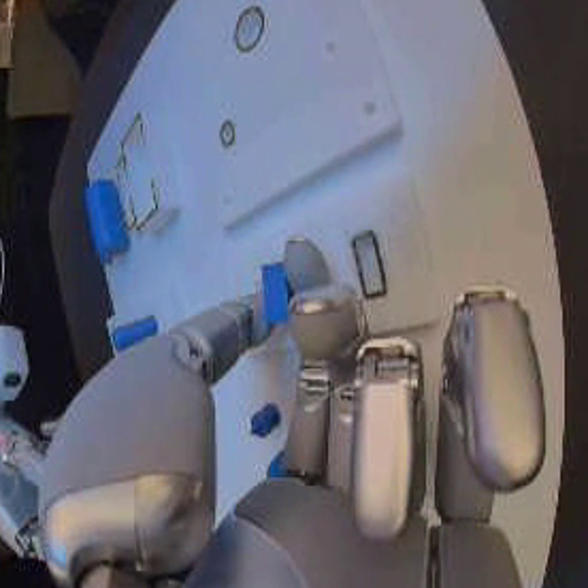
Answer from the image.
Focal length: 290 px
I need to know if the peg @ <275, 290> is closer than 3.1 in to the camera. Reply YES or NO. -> NO
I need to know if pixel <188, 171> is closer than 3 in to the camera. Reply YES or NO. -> NO
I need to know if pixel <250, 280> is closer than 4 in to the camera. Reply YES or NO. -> NO
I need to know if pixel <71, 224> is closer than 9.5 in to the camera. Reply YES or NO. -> NO
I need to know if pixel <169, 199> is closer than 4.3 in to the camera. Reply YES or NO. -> NO
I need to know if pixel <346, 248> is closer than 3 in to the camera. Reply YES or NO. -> NO
